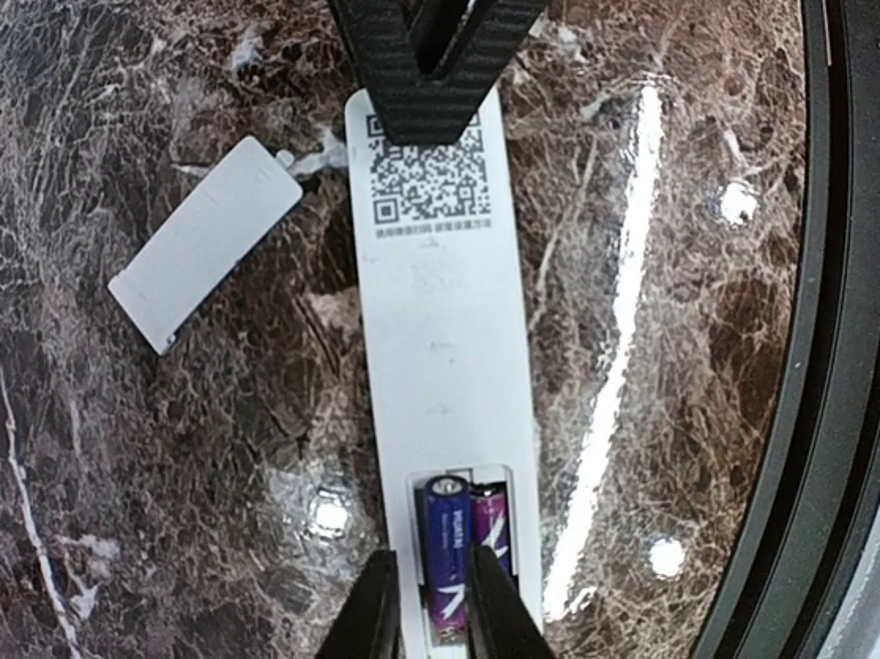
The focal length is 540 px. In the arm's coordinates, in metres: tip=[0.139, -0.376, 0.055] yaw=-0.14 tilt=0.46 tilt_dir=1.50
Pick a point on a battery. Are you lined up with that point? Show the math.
Battery: pixel (445, 492)
Where the gripper would land: (435, 534)
Gap right in the picture ≈ 0.002 m
Gap up in the picture ≈ 0.009 m
Picture right, in the arm's axes = (cos(yaw), sin(yaw)) = (cos(-0.14), sin(-0.14)) = (0.990, -0.140)
Picture up, in the arm's axes = (-sin(yaw), cos(yaw)) = (0.140, 0.990)
Move = gap right * picture right + gap up * picture up = 0.002 * (0.990, -0.140) + 0.009 * (0.140, 0.990) = (0.003, 0.009) m
Target = tip + move = (0.139, -0.376) + (0.003, 0.009) = (0.142, -0.367) m
Length of the move = sqrt(0.003^2 + 0.009^2) = 0.009 m
Lined up (within 0.02 m)? 0.009 < 0.02, so yes
